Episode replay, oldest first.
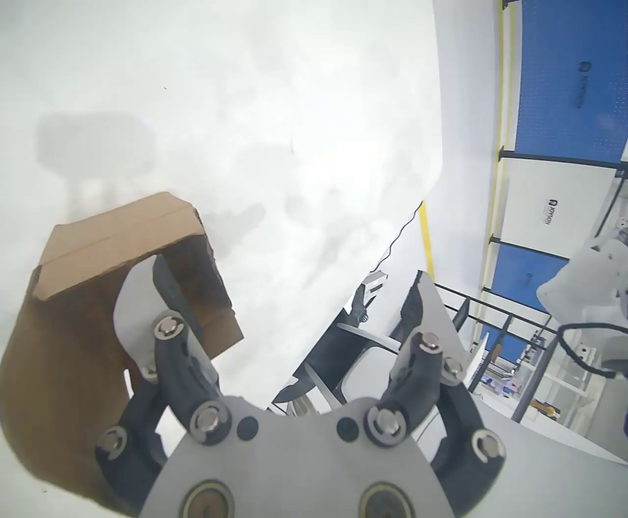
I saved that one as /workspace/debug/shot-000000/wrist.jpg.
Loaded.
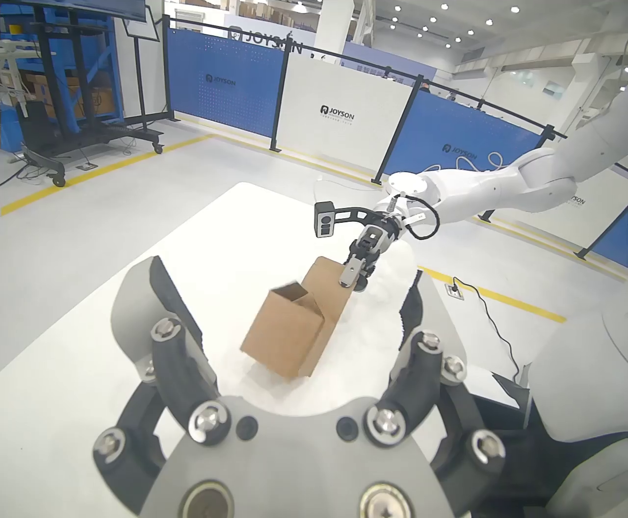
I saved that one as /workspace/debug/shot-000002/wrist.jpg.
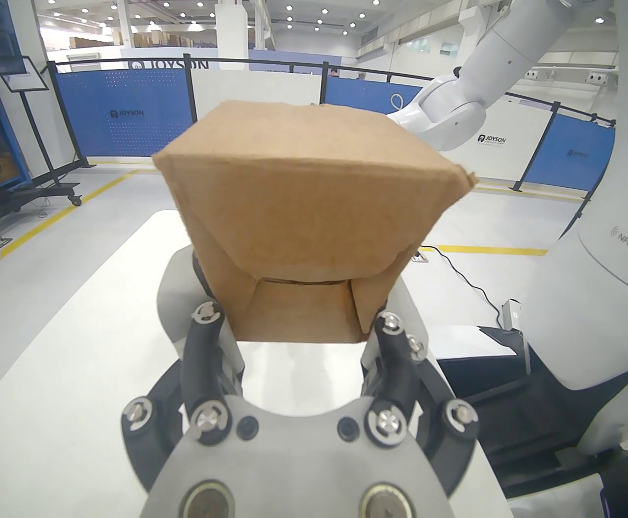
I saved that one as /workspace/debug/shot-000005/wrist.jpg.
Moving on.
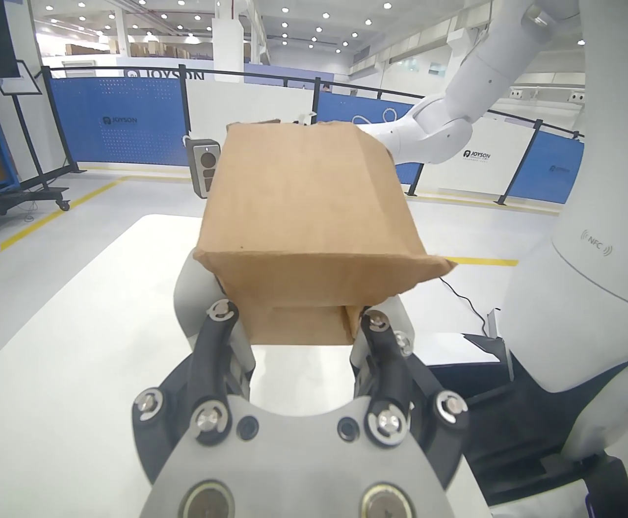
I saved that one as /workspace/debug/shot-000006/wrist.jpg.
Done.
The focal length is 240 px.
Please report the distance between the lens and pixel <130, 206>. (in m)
~2.09 meters

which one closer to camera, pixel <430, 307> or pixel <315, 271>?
Pixel <315, 271>

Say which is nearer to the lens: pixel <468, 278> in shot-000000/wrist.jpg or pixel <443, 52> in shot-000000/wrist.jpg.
Pixel <443, 52> in shot-000000/wrist.jpg

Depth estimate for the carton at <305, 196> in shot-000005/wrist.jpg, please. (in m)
~0.06 meters

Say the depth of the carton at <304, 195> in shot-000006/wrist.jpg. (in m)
~0.08 meters

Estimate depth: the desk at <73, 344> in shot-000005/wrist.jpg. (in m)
~0.31 meters

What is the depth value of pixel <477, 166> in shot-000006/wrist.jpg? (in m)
~3.14 meters

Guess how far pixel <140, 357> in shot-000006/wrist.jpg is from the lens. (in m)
~0.31 meters

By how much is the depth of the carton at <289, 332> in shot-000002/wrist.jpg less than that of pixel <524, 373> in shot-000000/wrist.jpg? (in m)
2.88 meters

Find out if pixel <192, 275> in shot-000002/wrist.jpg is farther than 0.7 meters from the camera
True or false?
False

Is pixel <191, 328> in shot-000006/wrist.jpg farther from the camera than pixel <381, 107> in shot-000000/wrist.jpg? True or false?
False

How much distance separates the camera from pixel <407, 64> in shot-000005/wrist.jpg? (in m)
~3.70 meters

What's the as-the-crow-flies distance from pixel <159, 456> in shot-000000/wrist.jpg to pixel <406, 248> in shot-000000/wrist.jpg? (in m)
~2.04 meters

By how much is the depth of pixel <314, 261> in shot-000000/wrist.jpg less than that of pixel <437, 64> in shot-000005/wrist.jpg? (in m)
3.21 meters

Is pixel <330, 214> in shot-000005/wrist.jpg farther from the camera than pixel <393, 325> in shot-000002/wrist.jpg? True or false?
False

